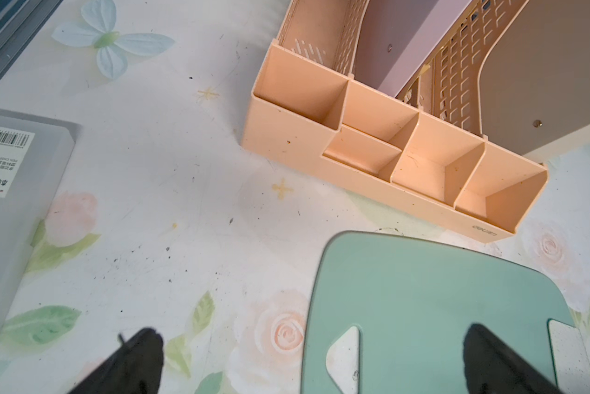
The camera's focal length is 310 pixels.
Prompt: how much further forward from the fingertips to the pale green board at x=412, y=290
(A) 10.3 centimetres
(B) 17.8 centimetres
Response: (B)

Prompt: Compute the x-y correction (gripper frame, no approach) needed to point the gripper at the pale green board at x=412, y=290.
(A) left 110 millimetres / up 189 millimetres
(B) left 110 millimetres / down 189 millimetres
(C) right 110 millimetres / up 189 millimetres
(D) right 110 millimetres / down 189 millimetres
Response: (D)

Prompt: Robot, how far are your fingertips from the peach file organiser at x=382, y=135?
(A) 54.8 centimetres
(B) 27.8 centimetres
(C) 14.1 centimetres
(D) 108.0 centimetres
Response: (B)

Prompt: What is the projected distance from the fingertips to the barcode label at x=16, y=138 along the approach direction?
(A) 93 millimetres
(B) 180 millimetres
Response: (B)

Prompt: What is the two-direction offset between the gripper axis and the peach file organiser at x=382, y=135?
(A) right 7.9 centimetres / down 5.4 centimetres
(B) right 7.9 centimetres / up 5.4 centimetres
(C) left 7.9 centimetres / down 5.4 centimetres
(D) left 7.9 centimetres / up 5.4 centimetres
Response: (A)

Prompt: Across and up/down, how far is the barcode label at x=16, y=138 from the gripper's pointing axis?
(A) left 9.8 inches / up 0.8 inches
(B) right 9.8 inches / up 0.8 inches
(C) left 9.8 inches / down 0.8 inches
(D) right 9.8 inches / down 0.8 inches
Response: (C)

